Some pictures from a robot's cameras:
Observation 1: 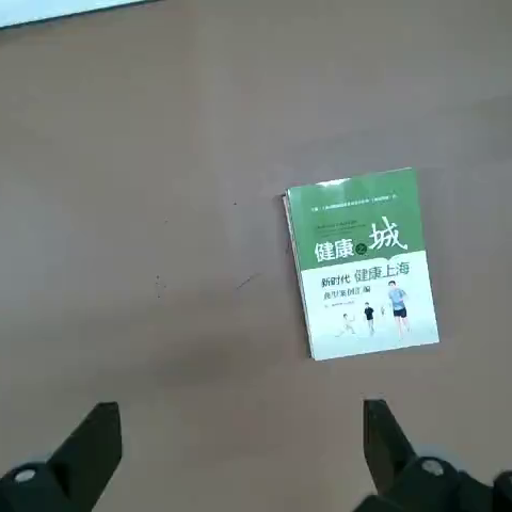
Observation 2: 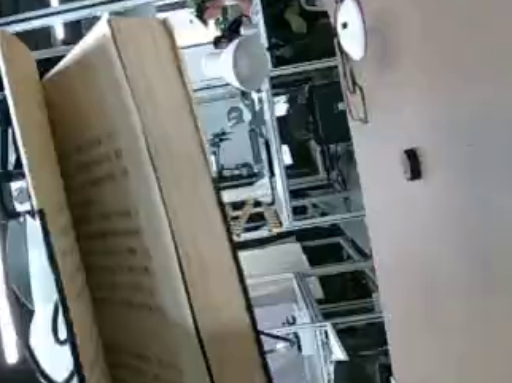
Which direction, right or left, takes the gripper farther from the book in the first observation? left
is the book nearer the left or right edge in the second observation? left
